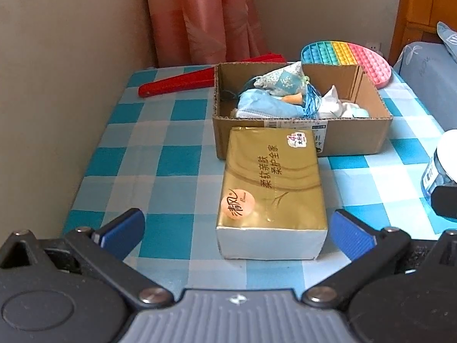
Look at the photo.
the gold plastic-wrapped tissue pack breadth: 9.3 cm.
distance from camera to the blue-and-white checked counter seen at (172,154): 38.1 cm.
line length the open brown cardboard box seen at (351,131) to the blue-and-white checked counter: 23.6 cm.
